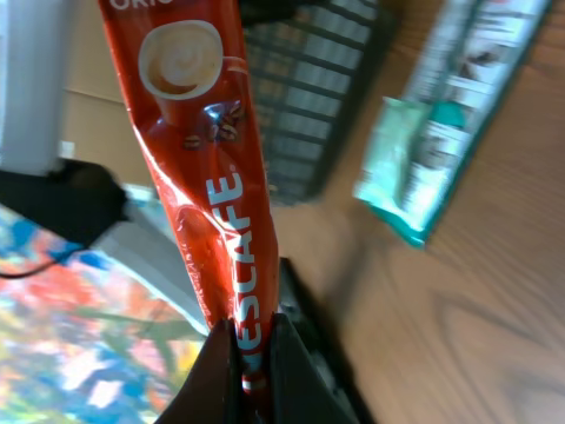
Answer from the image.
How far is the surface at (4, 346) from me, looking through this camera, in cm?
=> About 100.2 cm.
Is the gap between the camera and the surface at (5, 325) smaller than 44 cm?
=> No.
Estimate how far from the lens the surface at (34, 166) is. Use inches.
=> About 13.4 in.
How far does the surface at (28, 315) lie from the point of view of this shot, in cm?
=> About 99.9 cm.
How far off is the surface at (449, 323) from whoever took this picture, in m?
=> About 0.378 m.
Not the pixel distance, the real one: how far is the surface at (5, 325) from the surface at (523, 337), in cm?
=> About 118.8 cm.
